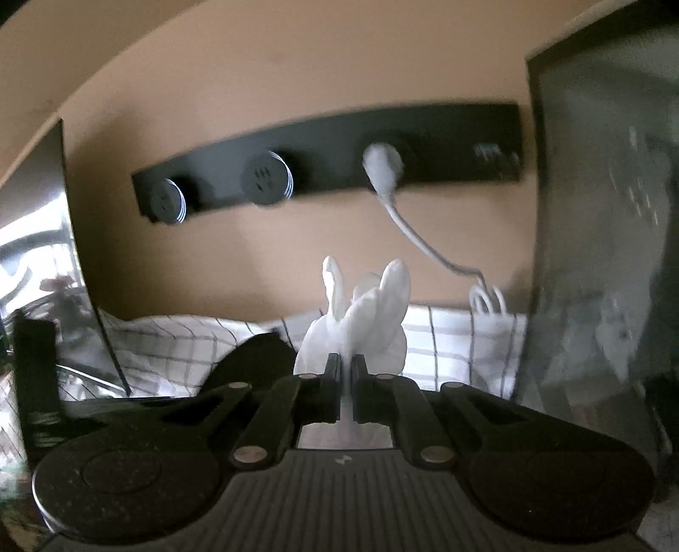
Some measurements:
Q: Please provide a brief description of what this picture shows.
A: A dark gripper is in front of a white object with upright, ear-like parts, with a checked cloth behind it and a black strip holding a white plug mounted on a tan wall.
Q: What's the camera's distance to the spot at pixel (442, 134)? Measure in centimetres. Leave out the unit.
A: 23.9
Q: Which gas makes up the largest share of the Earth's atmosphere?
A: Nitrogen
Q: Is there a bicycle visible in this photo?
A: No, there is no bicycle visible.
